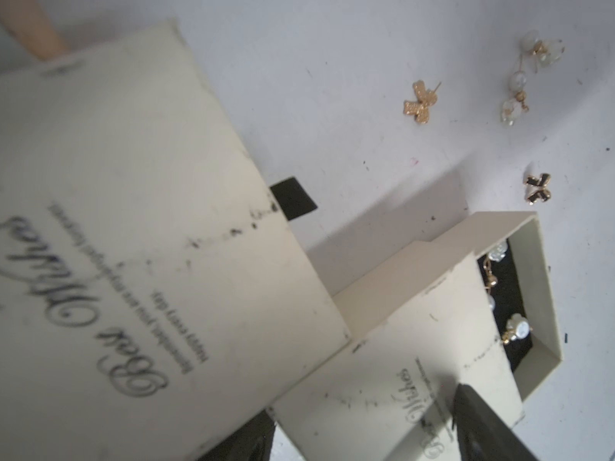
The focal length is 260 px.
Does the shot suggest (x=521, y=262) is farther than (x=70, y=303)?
Yes

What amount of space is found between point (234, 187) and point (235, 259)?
0.016 meters

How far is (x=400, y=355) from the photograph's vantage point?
0.085 m

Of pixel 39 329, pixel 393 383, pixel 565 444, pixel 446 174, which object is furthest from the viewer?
pixel 565 444

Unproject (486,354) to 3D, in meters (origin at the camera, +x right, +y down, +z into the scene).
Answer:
(0.072, 0.047, 0.095)

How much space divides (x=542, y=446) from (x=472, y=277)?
18.5 cm

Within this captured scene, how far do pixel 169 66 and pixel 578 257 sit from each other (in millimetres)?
238

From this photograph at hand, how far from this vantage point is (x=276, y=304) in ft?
0.228

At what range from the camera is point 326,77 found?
9.9 centimetres

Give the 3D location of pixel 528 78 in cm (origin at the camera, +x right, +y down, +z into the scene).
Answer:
(11.8, -7.6, 12.6)

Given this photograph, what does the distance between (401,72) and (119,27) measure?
97 millimetres

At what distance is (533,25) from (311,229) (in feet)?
0.506

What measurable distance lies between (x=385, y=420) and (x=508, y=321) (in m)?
0.102

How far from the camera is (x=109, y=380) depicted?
61 millimetres

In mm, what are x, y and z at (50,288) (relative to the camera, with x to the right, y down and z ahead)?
(-50, 11, 57)

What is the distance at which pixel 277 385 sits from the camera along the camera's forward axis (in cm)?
7.4

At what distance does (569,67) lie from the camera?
0.133m

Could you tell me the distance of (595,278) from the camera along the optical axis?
0.526 ft

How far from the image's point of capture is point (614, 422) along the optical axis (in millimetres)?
191

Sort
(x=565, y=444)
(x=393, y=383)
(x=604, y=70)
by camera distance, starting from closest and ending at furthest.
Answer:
(x=393, y=383), (x=604, y=70), (x=565, y=444)

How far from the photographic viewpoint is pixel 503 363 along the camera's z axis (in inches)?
3.81

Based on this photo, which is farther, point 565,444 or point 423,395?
point 565,444
